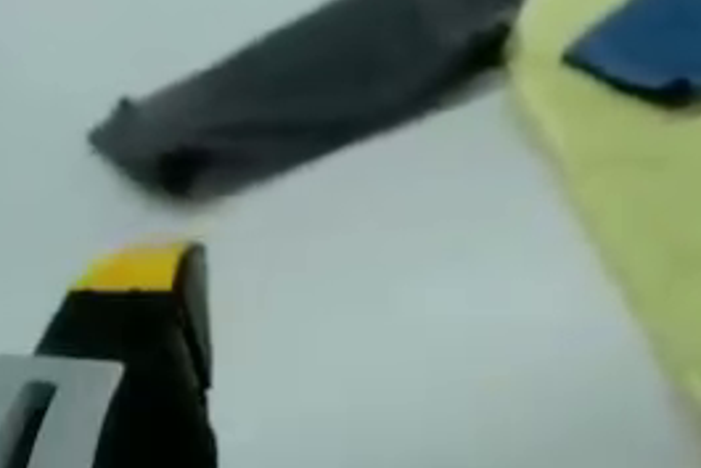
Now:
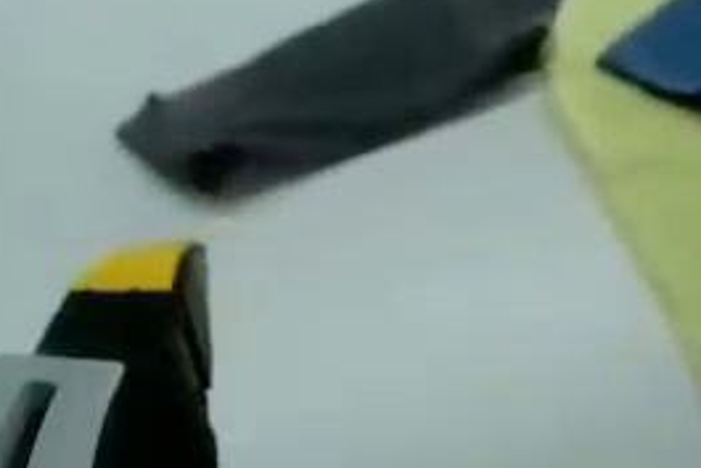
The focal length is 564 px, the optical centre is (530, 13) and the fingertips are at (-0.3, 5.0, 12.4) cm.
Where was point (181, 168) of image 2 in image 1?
[152, 171]
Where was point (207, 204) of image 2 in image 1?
[176, 206]
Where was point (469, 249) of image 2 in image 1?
[433, 248]
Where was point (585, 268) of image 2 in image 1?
[551, 265]
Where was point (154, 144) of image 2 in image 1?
[127, 147]
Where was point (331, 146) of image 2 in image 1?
[298, 147]
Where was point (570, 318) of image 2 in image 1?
[536, 316]
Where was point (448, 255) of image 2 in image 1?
[413, 253]
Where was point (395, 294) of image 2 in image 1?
[362, 293]
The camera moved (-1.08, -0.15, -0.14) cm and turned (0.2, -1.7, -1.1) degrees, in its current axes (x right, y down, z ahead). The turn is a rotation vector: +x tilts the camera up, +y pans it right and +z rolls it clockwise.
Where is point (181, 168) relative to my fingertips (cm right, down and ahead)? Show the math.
In image 1: (152, 171)
Lens distortion: too large to triangulate
Depth ≈ 25.3 cm
Right of the camera ≈ -18.9 cm
Down from the camera ≈ 8.4 cm
Offset = (right, down, depth) − fingertips = (-18.9, 8.4, 25.3) − (-0.3, 5.0, 12.4) = (-18.6, 3.4, 12.9) cm
Between the fingers? no
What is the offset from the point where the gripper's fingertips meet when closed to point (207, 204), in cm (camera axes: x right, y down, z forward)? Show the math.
In image 1: (176, 206)
Lens distortion: too large to triangulate
Depth ≈ 23.9 cm
Right of the camera ≈ -16.4 cm
Down from the camera ≈ 9.7 cm
Offset = (right, down, depth) − fingertips = (-16.4, 9.7, 23.9) − (-0.3, 5.0, 12.4) = (-16.1, 4.7, 11.5) cm
Between the fingers? no
